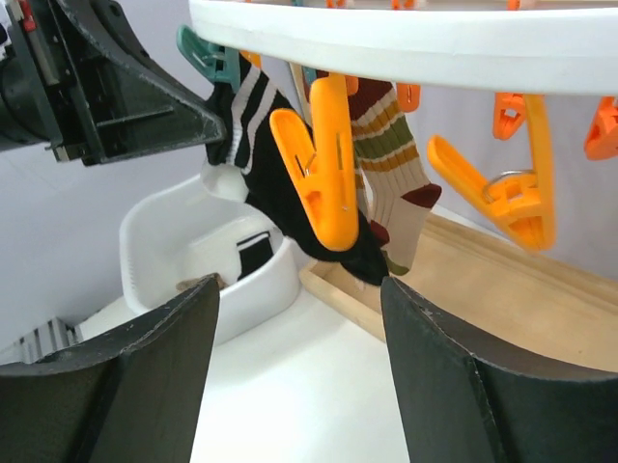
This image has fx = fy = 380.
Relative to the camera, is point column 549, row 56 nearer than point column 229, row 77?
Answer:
Yes
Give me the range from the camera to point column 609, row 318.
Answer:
0.521 m
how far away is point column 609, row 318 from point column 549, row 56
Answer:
0.585 m
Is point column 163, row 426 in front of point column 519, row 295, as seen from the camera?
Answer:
Yes
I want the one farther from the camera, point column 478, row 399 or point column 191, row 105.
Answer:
Point column 191, row 105
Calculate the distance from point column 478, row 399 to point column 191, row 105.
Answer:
0.220 m
